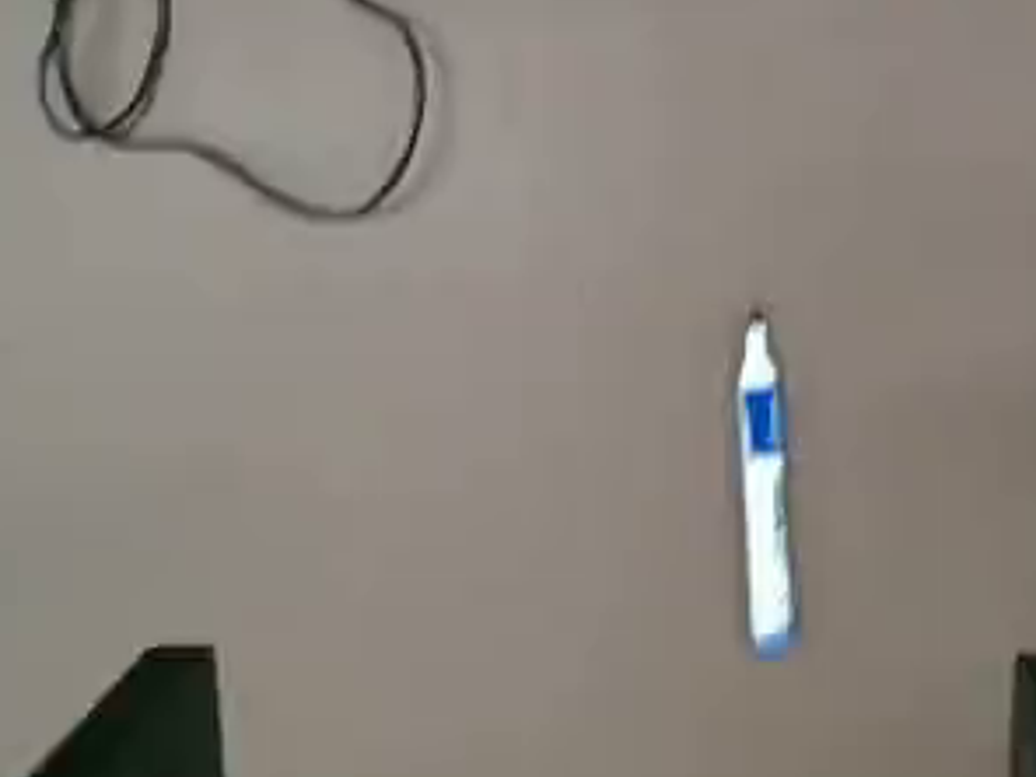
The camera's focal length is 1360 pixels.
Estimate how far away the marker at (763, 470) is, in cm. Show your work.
Physical span ~ 13.5 cm
Opposite edges: (755, 316), (774, 655)
Span in the image = sqrt((774 - 755)**2 + (655 - 316)**2) = 340 px
Distance from the camera = focal length * physical span / span in the image = 1360 * 13.5 / 340 = 54.0 cm
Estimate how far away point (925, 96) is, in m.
0.539
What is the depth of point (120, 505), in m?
0.572
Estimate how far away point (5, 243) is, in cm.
57.2
